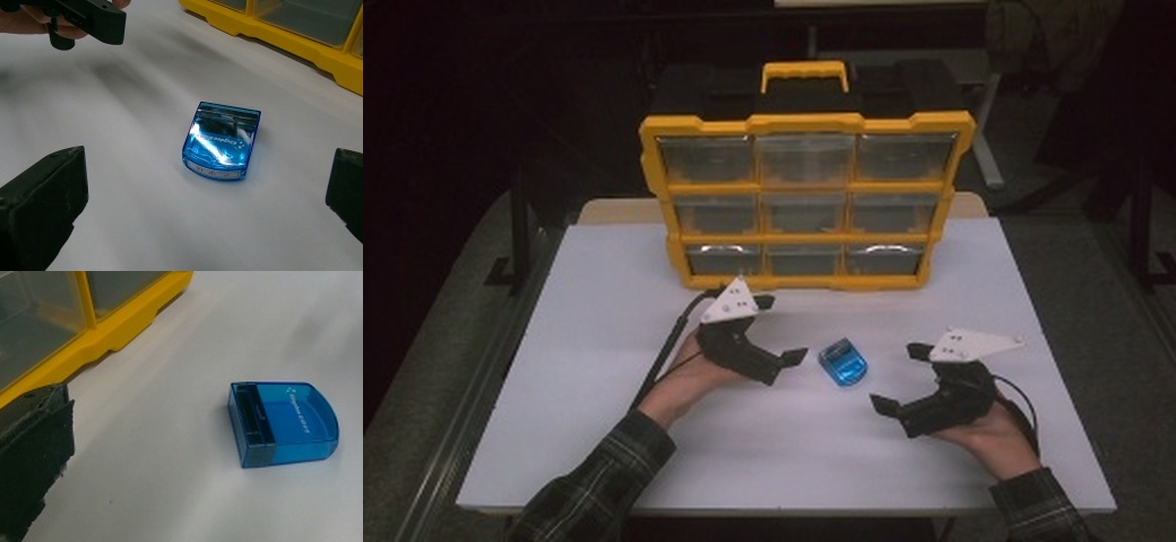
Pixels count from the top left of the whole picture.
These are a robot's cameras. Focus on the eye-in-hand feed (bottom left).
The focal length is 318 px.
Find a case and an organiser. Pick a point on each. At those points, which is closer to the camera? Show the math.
Case: pixel (282, 421), depth ≈ 18.1 cm
Organiser: pixel (129, 313), depth ≈ 25.5 cm
Depths: 18.1 < 25.5
Answer: case
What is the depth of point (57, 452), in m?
0.083
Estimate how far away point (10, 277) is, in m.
0.166
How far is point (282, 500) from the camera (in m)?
0.168
